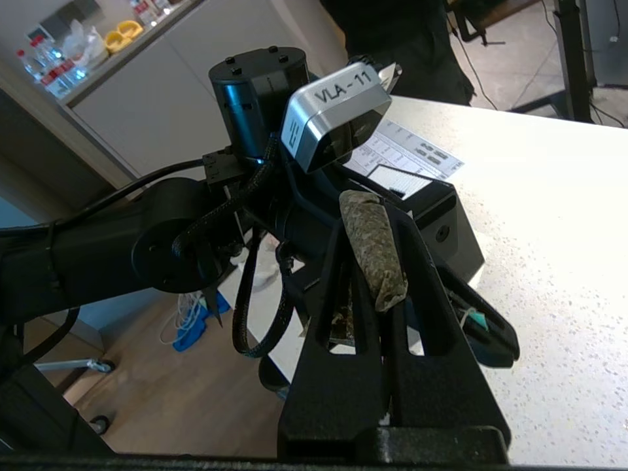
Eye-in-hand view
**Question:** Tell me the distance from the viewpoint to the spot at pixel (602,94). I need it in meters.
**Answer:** 1.719 m

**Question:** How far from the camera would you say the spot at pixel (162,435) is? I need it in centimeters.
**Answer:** 202.6 cm

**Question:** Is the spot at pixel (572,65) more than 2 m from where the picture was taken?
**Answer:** no

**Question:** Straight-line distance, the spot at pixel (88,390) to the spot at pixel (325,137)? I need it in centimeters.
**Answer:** 299.2 cm

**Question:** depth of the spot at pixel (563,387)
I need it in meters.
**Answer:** 0.423 m

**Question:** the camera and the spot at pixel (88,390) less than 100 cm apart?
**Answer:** no

